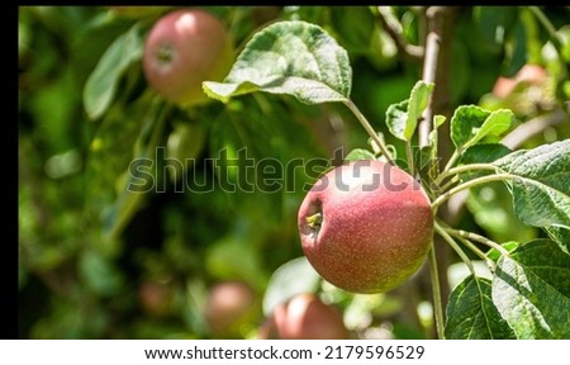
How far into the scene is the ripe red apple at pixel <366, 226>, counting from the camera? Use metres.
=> around 0.678 m
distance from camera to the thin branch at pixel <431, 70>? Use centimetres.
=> around 79.3 cm
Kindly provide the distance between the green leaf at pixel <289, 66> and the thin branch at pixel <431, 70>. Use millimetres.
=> around 97 mm
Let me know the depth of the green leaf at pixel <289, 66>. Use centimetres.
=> around 73.6 cm
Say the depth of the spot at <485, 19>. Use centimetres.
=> around 88.3 cm
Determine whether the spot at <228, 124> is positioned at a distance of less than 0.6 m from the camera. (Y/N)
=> N
